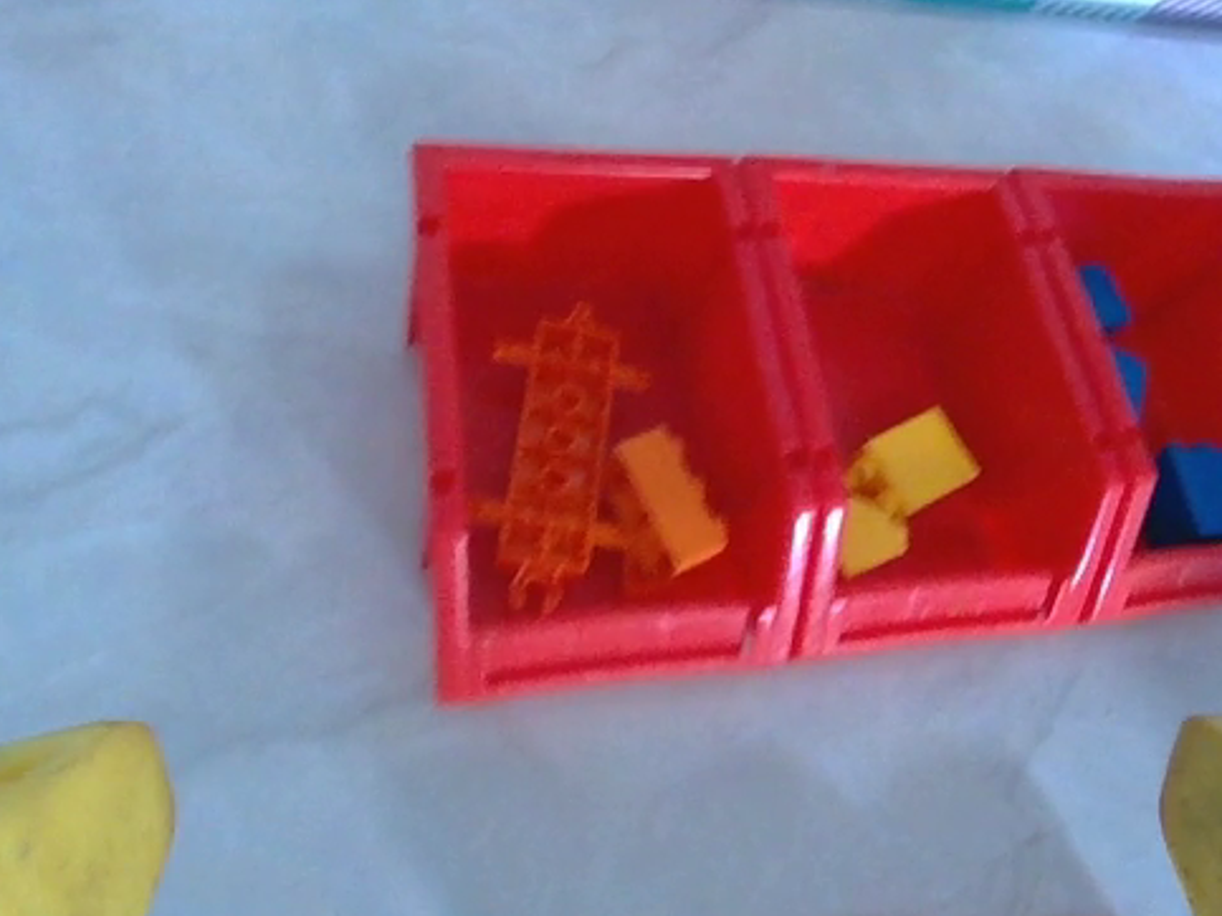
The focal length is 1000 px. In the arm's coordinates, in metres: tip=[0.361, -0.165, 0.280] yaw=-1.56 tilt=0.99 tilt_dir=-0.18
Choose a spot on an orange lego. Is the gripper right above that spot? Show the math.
Orange lego: pixel (674, 535)
Where the gripper would land: (429, 902)
Offset right in the picture ≈ 0.065 m
Offset up in the picture ≈ 0.109 m
Picture right, in the arm's axes = (cos(yaw), sin(yaw)) = (cos(-1.56), sin(-1.56)) = (0.011, -1.000)
Picture up, in the arm's axes = (-sin(yaw), cos(yaw)) = (1.000, 0.011)
Move = offset right * picture right + offset up * picture up = 0.065 * (0.011, -1.000) + 0.109 * (1.000, 0.011) = (0.110, -0.064) m
Target = tip + move = (0.361, -0.165) + (0.110, -0.064) = (0.471, -0.229) m
Length of the move = sqrt(0.110^2 + (-0.064)^2) = 0.127 m
Lined up (within 0.02 m)? 0.127 >= 0.02, so no
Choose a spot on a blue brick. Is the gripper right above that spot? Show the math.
Blue brick: pixel (1203, 504)
Where the gripper would land: (429, 902)
Offset right in the picture ≈ 0.301 m
Offset up in the picture ≈ 0.150 m
Picture right, in the arm's axes = (cos(yaw), sin(yaw)) = (cos(-1.56), sin(-1.56)) = (0.011, -1.000)
Picture up, in the arm's axes = (-sin(yaw), cos(yaw)) = (1.000, 0.011)
Move = offset right * picture right + offset up * picture up = 0.301 * (0.011, -1.000) + 0.150 * (1.000, 0.011) = (0.153, -0.299) m
Target = tip + move = (0.361, -0.165) + (0.153, -0.299) = (0.514, -0.464) m
Length of the move = sqrt(0.153^2 + (-0.299)^2) = 0.336 m
Lined up (within 0.02 m)? 0.336 >= 0.02, so no
